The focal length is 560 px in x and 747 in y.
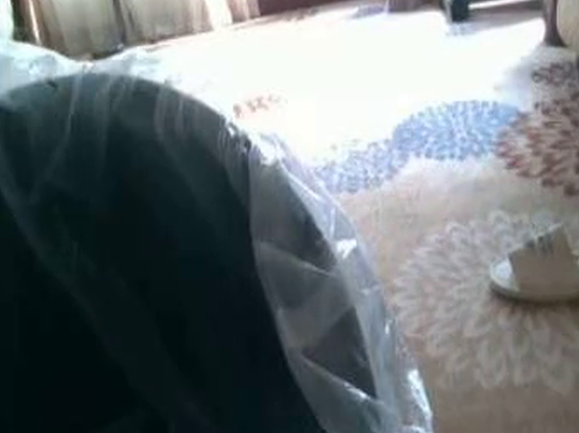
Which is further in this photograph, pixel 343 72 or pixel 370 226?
pixel 343 72

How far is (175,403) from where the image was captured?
0.727ft

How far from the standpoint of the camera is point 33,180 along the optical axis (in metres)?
0.209

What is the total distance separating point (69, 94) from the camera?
0.674ft

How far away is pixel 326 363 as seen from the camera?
17.5cm

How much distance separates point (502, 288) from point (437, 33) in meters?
1.631

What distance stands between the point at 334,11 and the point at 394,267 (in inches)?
91.43

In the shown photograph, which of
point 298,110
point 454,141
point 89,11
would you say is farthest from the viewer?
point 89,11

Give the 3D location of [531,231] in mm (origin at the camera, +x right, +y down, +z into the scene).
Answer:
(464, 22, 1026)

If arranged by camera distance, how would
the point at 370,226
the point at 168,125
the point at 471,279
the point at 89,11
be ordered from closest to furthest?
the point at 168,125 < the point at 471,279 < the point at 370,226 < the point at 89,11

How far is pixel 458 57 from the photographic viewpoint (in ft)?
6.611

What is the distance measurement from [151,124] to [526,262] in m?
0.813

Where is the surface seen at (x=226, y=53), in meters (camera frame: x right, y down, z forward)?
(-0.296, -0.593, 2.830)

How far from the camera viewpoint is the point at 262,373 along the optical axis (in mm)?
205

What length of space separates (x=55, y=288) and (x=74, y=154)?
38mm

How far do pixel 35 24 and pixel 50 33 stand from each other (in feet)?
0.444

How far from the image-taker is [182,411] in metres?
0.221

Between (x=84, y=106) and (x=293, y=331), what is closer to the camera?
(x=293, y=331)

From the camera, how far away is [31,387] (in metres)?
0.220

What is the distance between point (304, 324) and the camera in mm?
179

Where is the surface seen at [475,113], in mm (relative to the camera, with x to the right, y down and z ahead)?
(525, -216, 1543)

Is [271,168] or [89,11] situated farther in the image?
[89,11]
